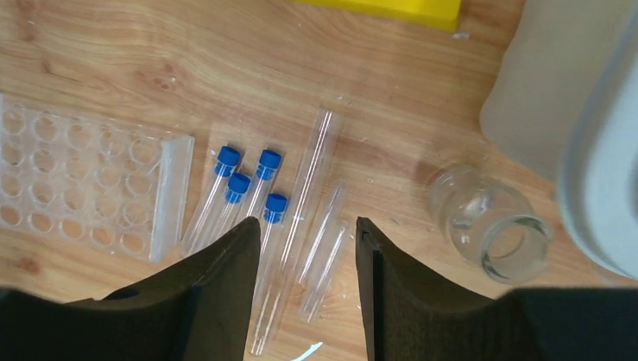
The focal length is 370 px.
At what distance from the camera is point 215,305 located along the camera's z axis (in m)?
0.09

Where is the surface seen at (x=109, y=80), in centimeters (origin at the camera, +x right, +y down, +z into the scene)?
(-13.2, -6.3, 23.3)

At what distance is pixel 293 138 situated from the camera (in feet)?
0.78

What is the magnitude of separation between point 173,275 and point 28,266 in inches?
9.95

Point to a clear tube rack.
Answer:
(63, 176)

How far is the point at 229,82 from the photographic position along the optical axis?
231mm

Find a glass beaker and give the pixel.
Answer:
[490,224]

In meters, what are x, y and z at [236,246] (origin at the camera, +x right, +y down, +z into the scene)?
(-0.024, 0.019, 0.110)

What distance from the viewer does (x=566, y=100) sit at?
0.422 feet

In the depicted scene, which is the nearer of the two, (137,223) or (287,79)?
(287,79)

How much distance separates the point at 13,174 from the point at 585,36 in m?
0.32

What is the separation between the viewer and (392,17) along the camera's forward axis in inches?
8.49

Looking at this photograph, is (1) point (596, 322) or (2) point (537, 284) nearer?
(1) point (596, 322)

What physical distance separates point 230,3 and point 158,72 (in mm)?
61

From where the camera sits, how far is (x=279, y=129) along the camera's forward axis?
9.31 inches

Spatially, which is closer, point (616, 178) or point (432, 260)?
point (616, 178)

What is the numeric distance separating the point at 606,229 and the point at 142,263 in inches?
10.40

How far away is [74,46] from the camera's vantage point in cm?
22.9

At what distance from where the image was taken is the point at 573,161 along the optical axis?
96 millimetres
